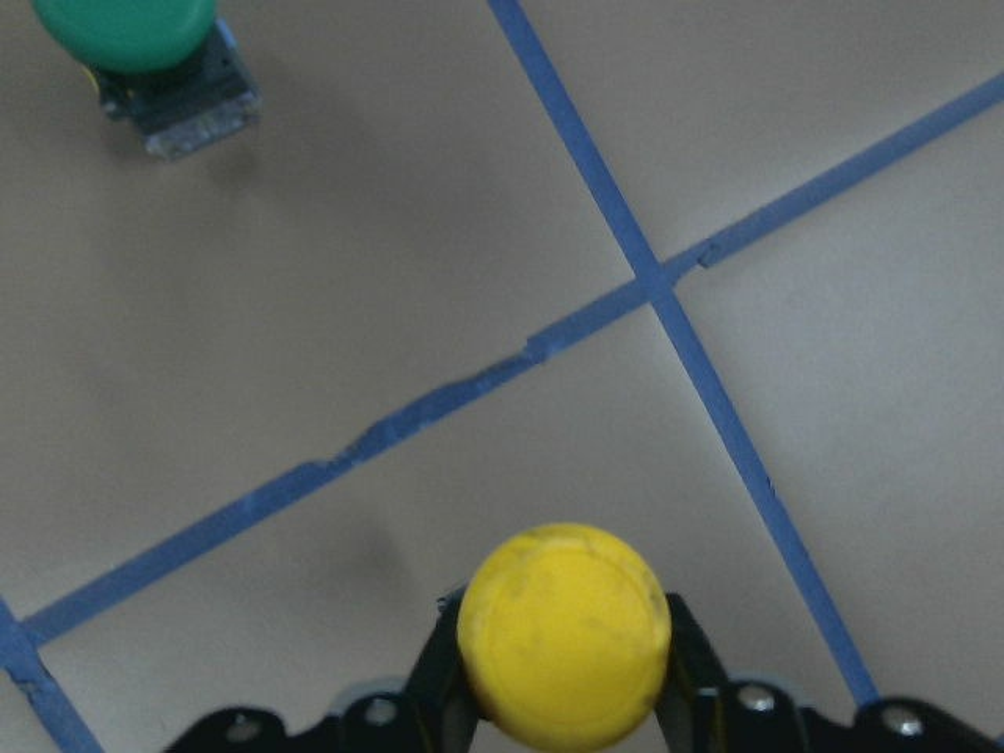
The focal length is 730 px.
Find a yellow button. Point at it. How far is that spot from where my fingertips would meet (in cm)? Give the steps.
Where the fingertips would meet: pixel (558, 639), depth: about 16.0 cm
Yellow button: pixel (562, 628), depth: about 12.9 cm
Forward = object depth - fingertip depth = 12.9 - 16.0 = -3.1 cm
Right of the fingertips: about -0.2 cm
Down from the fingertips: about -1.3 cm
Distance = sqrt(forward^2 + right^2 + down^2) = sqrt((-3.1)^2 + (-0.2)^2 + (-1.3)^2) = 3.4 cm
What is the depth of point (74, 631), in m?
0.226
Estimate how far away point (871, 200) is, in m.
0.279
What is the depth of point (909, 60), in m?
0.282
